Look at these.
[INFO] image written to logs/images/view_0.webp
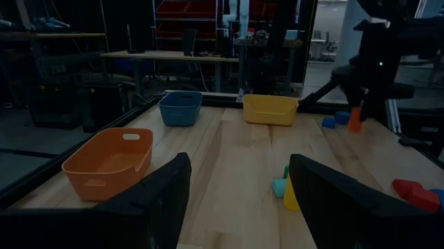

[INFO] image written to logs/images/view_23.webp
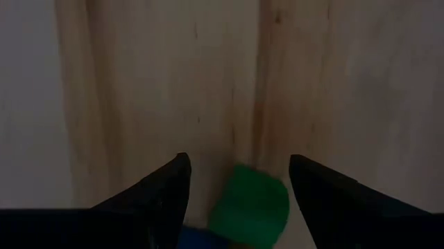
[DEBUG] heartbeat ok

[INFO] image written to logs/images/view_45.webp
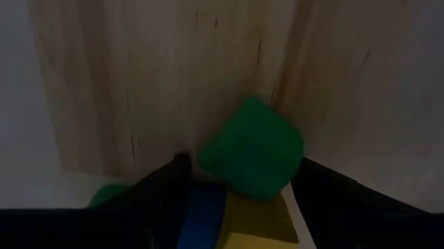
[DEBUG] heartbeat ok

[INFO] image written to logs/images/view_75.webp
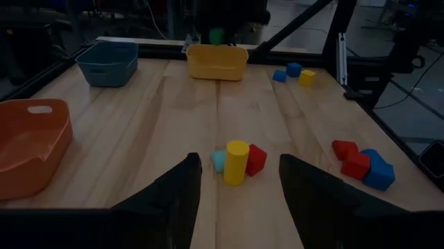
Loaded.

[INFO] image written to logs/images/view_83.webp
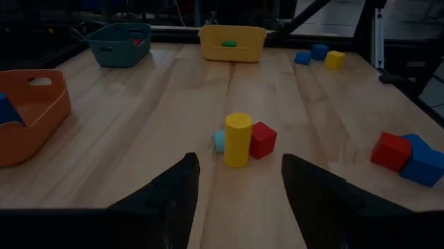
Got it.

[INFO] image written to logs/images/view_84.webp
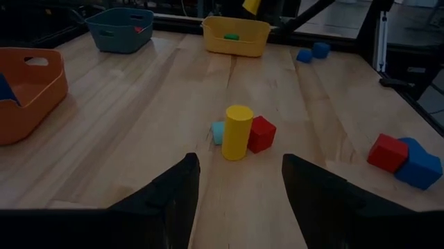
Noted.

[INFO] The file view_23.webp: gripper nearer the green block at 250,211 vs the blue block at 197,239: the green block
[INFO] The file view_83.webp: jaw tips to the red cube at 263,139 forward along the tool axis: 14.2cm
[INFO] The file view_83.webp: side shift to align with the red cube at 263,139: right 3.5cm
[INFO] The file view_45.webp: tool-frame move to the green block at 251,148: right 0.0cm, up 2.0cm, back 2.1cm
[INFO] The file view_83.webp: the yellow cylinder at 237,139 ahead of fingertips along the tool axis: 12.1cm
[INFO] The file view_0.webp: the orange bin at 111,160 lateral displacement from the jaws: left 22.7cm
